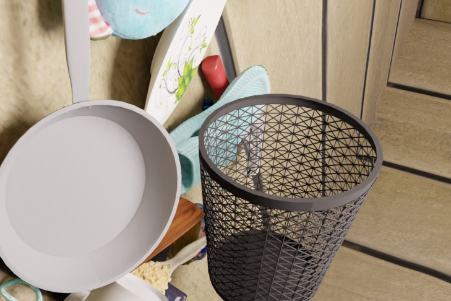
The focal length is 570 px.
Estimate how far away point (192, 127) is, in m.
0.800
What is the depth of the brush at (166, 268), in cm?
85.3
